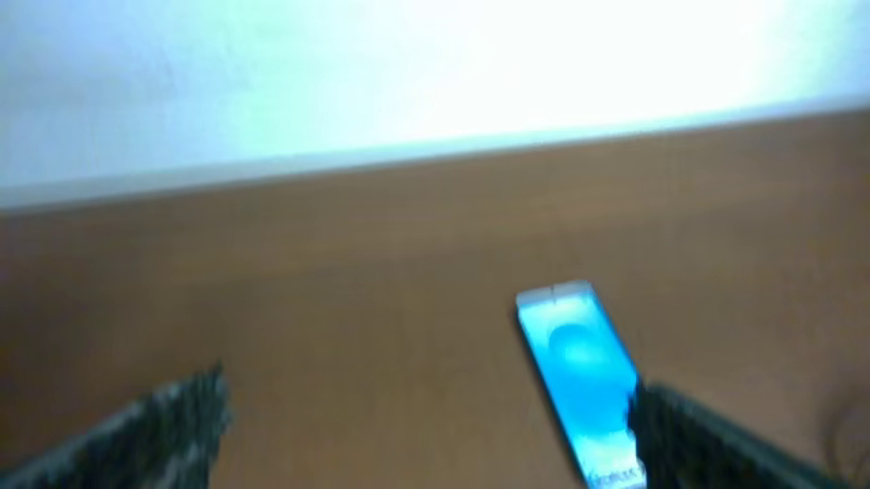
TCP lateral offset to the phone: 0.122 m right.
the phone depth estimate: 0.353 m.
